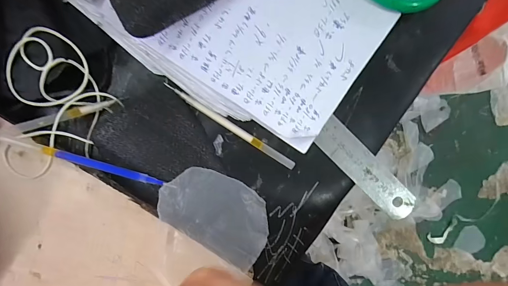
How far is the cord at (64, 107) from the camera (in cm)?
22.1
